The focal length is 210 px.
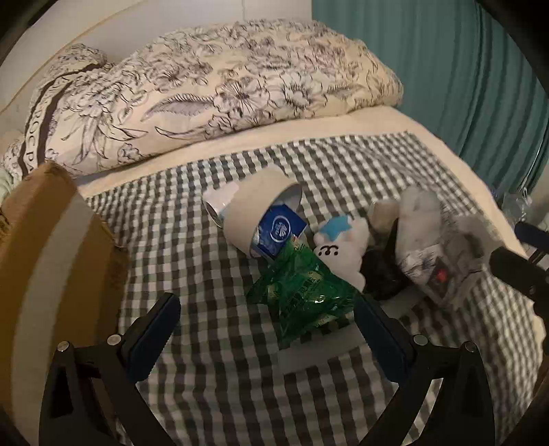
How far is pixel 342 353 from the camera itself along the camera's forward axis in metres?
0.14

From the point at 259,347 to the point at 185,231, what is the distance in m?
0.15

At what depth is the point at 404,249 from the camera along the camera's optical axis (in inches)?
4.98

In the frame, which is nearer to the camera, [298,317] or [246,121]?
[298,317]

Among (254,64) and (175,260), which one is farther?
(254,64)

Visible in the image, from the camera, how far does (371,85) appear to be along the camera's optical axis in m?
0.38

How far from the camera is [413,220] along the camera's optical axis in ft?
0.42

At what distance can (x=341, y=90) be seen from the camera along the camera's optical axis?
0.37 meters

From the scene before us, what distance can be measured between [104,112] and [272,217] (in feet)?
1.27

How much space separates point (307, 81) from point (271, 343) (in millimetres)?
446

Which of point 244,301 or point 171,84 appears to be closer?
point 244,301

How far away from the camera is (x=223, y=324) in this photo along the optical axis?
0.17 metres

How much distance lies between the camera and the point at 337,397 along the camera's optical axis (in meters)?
0.12

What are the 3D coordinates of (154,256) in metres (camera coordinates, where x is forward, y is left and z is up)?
(0.217, 0.127, -0.024)

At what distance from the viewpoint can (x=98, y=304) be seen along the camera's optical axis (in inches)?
5.41

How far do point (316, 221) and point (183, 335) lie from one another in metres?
0.18

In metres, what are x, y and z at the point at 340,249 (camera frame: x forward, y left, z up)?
(0.163, -0.060, -0.011)

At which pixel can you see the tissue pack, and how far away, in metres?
[435,261], 0.127 metres
